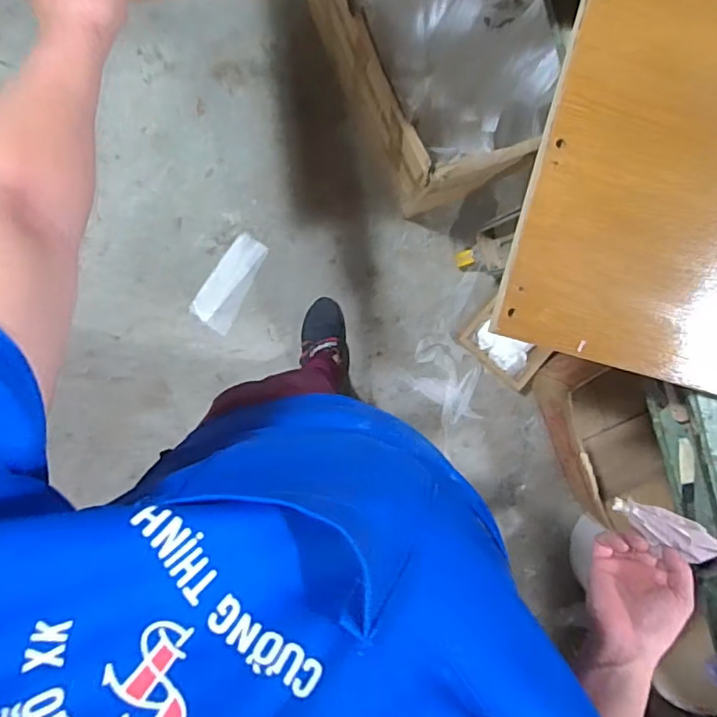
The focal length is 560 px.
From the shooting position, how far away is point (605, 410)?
1331 mm

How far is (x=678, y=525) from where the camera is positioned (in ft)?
1.66

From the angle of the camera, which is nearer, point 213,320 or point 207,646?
point 207,646

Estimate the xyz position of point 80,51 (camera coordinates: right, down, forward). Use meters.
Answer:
(-0.195, -0.217, 0.393)

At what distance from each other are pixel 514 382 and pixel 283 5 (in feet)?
3.21

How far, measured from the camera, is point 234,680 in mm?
172

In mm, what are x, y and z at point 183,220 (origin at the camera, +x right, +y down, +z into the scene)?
(-398, -319, 1287)

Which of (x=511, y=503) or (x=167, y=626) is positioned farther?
(x=511, y=503)

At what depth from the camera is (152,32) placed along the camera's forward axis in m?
1.26

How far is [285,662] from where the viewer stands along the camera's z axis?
0.593 ft

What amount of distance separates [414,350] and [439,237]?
27.2 centimetres

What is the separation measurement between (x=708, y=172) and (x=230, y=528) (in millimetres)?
609

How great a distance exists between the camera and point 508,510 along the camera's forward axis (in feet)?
4.48

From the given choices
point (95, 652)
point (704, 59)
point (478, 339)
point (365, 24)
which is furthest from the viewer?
point (478, 339)

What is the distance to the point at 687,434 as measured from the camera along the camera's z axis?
0.70m

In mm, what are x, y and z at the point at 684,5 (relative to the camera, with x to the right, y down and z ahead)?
(328, -356, 539)

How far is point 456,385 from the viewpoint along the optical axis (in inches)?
52.81

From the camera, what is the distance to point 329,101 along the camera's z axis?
1.29m

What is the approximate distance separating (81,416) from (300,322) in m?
0.53

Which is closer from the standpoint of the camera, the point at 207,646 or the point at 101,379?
the point at 207,646

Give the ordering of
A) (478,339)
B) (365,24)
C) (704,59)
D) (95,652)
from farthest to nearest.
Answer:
(478,339) > (365,24) > (704,59) > (95,652)

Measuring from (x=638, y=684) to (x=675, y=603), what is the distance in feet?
0.24

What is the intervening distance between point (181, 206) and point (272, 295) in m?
0.29
